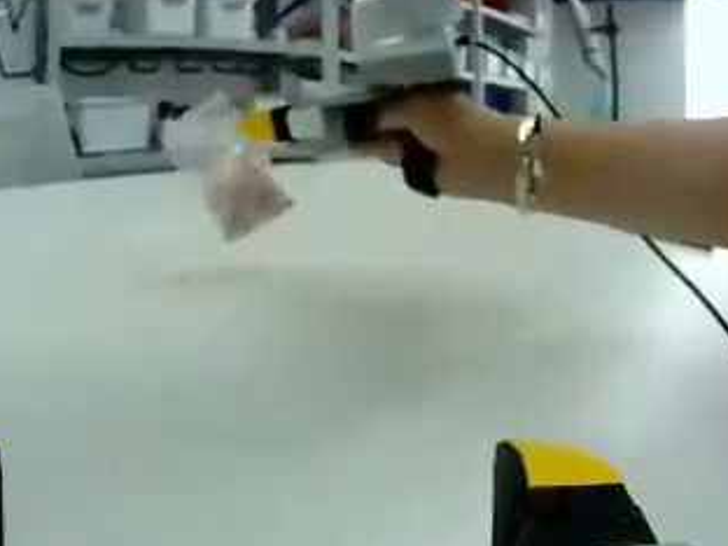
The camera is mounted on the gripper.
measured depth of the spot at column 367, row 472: 20.5 cm
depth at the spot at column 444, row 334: 34.8 cm
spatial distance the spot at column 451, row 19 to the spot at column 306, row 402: 25.6 cm
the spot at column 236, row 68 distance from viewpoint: 247.3 cm
